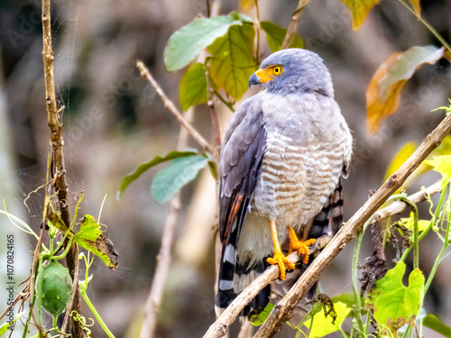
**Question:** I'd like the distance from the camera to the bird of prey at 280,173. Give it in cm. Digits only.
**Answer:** 89.6

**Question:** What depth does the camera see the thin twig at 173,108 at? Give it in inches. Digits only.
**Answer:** 38.0

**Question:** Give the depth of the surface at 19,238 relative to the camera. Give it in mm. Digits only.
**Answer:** 829

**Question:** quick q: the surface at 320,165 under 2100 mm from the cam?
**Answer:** Yes

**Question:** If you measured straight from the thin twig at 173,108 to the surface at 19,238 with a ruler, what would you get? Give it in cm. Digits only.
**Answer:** 26.4

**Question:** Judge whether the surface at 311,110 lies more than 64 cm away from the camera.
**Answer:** Yes

